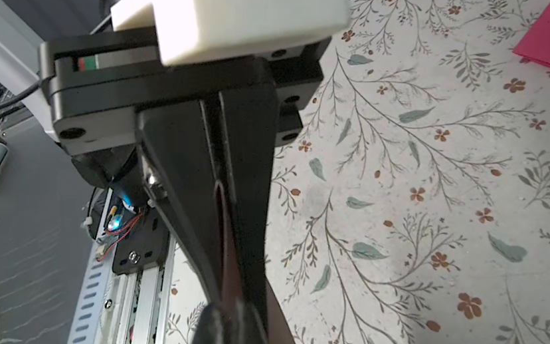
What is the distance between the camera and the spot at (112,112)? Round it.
13 centimeters
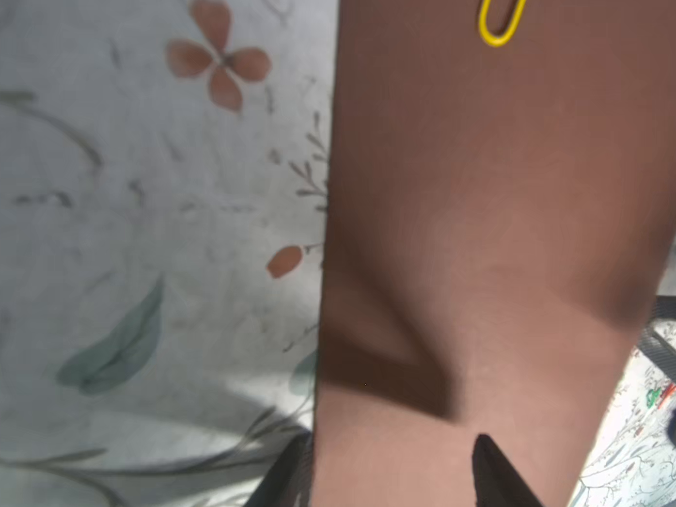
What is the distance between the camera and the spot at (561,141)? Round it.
8 centimeters
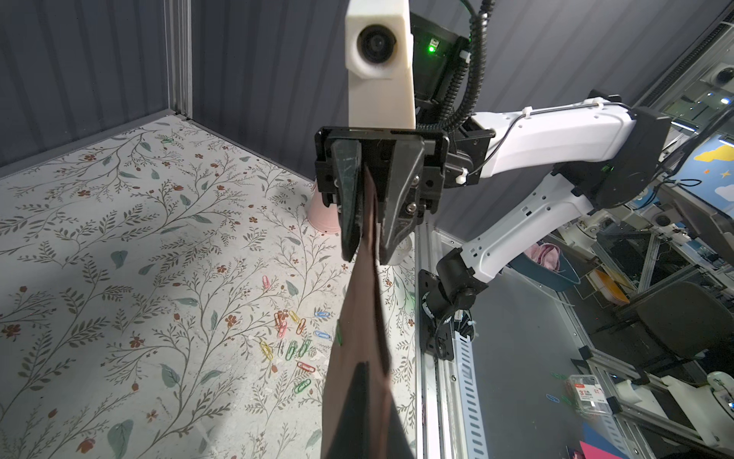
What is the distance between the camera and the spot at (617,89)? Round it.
55 centimeters
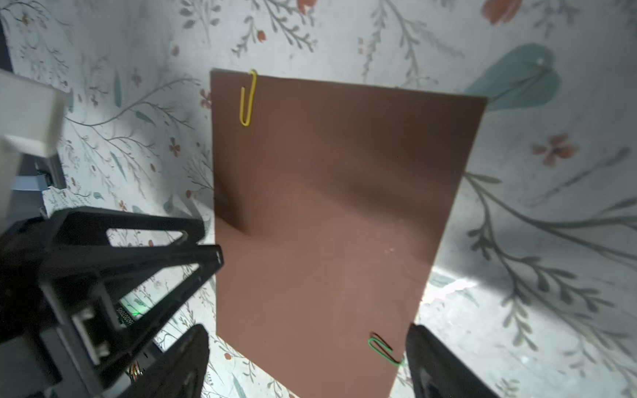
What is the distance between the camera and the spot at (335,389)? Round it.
17 centimeters
